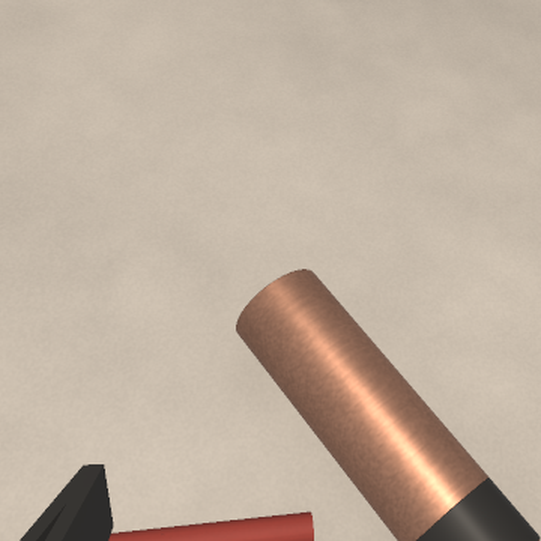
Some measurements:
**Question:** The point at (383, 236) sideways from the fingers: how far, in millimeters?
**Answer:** Right: 13 mm.

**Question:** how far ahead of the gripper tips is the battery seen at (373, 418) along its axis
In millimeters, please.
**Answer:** 31 mm.

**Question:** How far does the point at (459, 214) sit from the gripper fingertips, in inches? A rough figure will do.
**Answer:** 4 in.

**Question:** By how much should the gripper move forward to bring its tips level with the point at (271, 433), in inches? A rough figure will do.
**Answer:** 2 in.

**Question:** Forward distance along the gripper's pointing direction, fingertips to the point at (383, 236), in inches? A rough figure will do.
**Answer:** 3 in.

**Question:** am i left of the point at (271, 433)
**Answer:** Nope.

